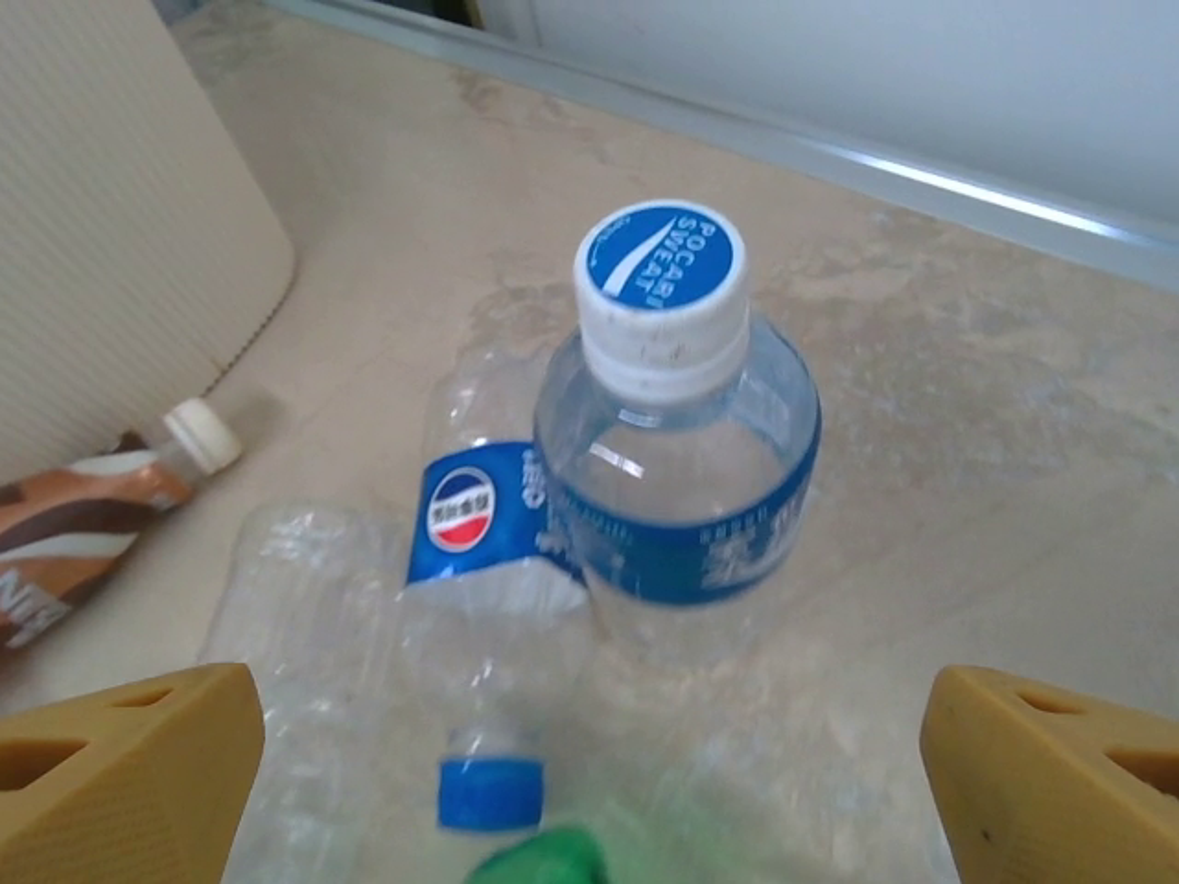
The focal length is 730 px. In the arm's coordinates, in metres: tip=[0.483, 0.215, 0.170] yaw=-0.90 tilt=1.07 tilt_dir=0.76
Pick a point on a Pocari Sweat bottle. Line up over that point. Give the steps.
Pocari Sweat bottle: pixel (673, 442)
Going straight down, the gripper lands at: (669, 828)
Offset right in the image ≈ 0.012 m
Offset up in the image ≈ 0.053 m
Image right, in the arm's axes = (cos(yaw), sin(yaw)) = (cos(-0.90), sin(-0.90)) = (0.622, -0.783)
Image up, in the arm's axes = (-sin(yaw), cos(yaw)) = (0.783, 0.622)
Move = offset right · image right + offset up · image up = 0.012 · (0.622, -0.783) + 0.053 · (0.783, 0.622) = (0.049, 0.024) m
New position = tip + move = (0.483, 0.215) + (0.049, 0.024) = (0.532, 0.239) m
Distance to move = √(0.049² + 0.024²) = 0.055 m
Lined up to begin with (within 0.02 m)? 0.055 ≥ 0.02, so no
